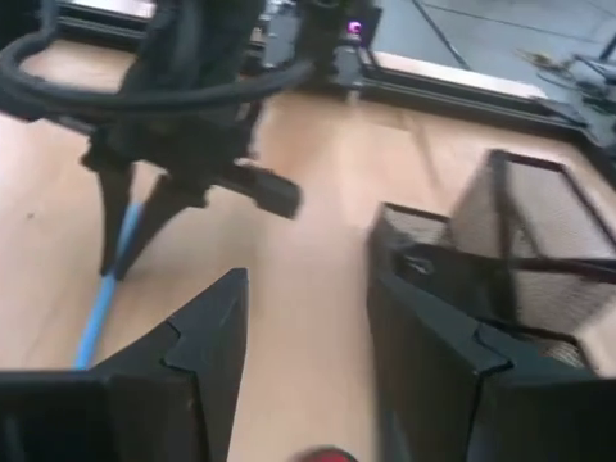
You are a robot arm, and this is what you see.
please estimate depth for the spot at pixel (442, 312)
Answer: Approximately 0.082m.
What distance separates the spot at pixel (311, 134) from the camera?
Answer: Approximately 0.457m.
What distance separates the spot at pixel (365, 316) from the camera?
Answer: Approximately 0.293m.
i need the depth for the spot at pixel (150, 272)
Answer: Approximately 0.272m.
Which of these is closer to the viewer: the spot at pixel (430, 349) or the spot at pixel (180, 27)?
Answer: The spot at pixel (430, 349).
